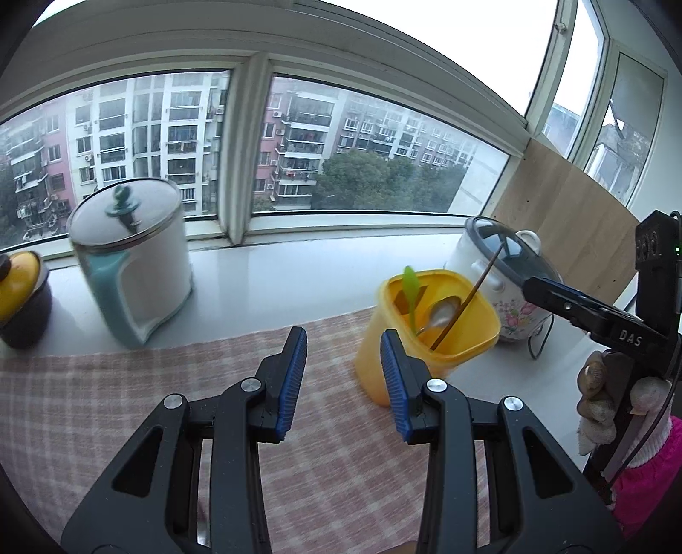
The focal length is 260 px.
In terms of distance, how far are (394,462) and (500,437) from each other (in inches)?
10.13

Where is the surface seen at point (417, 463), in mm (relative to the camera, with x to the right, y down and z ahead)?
(91, 236, 245)

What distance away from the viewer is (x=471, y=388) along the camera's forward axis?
0.350m

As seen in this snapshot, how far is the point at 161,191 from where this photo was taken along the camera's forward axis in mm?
276

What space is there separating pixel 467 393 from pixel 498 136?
0.653 metres

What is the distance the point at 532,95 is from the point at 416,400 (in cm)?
106.8

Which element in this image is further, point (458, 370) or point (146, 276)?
point (458, 370)

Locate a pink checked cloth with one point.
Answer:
(128,405)

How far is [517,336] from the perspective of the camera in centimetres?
41.0

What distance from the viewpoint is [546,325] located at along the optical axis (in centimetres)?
54.2

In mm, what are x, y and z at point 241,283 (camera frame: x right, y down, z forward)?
(-162, 23, 400)

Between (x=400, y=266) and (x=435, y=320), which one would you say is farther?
(x=400, y=266)

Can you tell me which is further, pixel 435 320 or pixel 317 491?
pixel 435 320

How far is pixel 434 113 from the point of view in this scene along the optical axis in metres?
0.489

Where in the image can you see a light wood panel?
[567, 205]

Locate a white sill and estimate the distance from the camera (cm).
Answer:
(299, 273), 45.6 cm

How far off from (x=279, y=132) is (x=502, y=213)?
2.580ft

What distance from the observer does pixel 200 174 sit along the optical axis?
0.407 meters

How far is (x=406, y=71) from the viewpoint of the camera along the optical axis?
35.7cm

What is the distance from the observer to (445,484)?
41 millimetres
